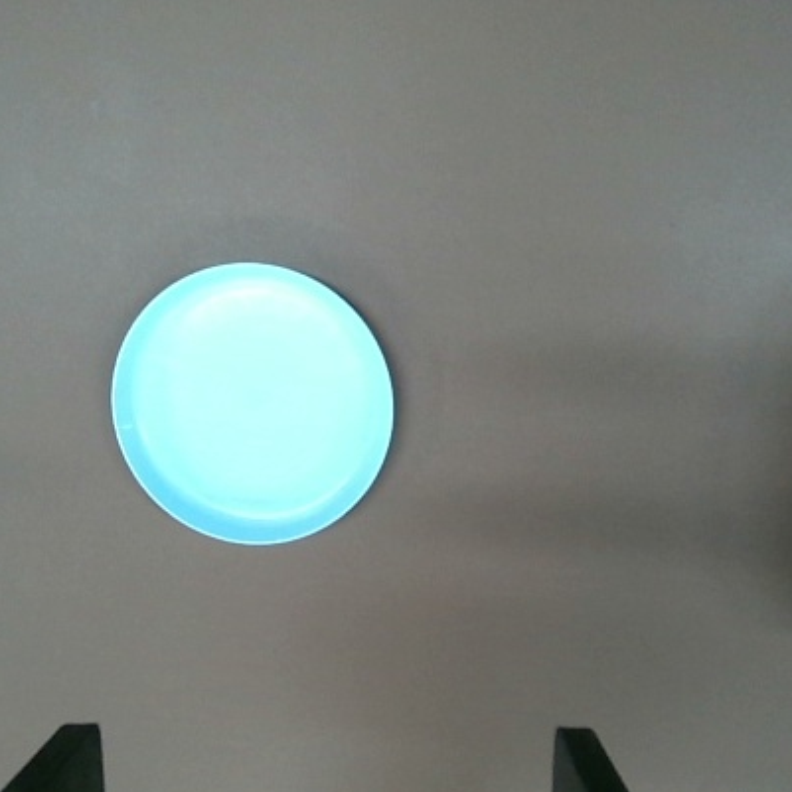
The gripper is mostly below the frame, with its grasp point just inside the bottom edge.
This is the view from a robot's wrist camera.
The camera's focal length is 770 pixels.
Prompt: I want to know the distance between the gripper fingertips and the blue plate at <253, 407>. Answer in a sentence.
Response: The straight-line distance between the gripper tips and the blue plate at <253, 407> is 0.370 m.

